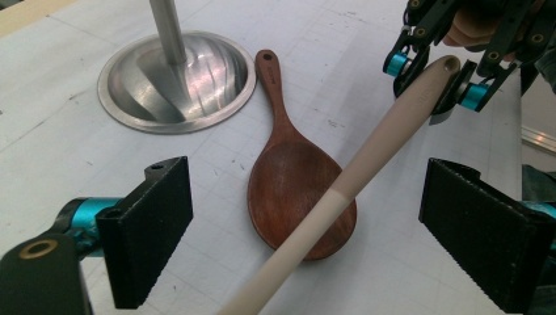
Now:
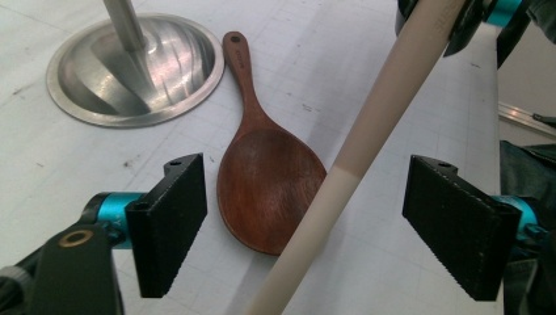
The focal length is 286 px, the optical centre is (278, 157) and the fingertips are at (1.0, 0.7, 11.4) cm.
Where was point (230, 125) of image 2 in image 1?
[260, 136]
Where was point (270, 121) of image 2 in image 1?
[298, 134]
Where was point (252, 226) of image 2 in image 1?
[279, 230]
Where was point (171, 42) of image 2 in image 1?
[205, 57]
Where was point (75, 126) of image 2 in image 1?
[120, 130]
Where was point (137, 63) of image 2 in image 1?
[177, 76]
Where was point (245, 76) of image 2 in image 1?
[276, 91]
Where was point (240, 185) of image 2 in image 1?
[269, 192]
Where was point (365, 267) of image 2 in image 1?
[384, 277]
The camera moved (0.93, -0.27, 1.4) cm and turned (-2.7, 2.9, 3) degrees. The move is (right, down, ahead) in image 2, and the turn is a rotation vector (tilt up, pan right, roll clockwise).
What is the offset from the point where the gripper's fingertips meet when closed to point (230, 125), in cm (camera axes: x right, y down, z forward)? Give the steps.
In image 1: (260, 136)
Lens distortion: small
Corrected for the turn = (260, 136) rotated by (2.7, -2.9, -3) degrees = (244, 124)
Parallax in x = 244 − 230 = 14 px
Pixels from centre = 244 − 278 = -34 px
Depth = (focal length × move right − pixels from centre × move ahead) / parallax = (286 × 0.93 − (-34) × 1.4) / 14 = (265.98 − (-47.6)) / 14 = 313.58 / 14 = 22.4 cm
Right of the camera = (x − centre x) × depth / focal length = (230 − 278) × 22.4 / 286 = -3.8 cm
Down from the camera = (y − centre y) × depth / focal length = (125 − 157) × 22.4 / 286 = -2.5 cm
Offset = (right, down, depth) − fingertips = (-3.8, -2.5, 22.4) − (1.0, 0.7, 11.4) = (-4.8, -3.2, 11.0) cm
Between the fingers? no
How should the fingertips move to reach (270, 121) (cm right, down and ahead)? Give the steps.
In image 1: (298, 134)
Lens distortion: small
Corrected for the turn = (298, 134) rotated by (2.7, -2.9, -3) degrees = (282, 120)
Parallax in x = 282 − 270 = 12 px
Pixels from centre = 282 − 278 = 4 px
Depth = (focal length × move right − pixels from centre × move ahead) / parallax = (286 × 0.93 − 4 × 1.4) / 12 = (265.98 − 5.6) / 12 = 260.38 / 12 = 21.7 cm
Right of the camera = (x − centre x) × depth / focal length = (270 − 278) × 21.7 / 286 = -0.6 cm
Down from the camera = (y − centre y) × depth / focal length = (121 − 157) × 21.7 / 286 = -2.7 cm
Offset = (right, down, depth) − fingertips = (-0.6, -2.7, 21.7) − (1.0, 0.7, 11.4) = (-1.6, -3.4, 10.3) cm
Between the fingers? no
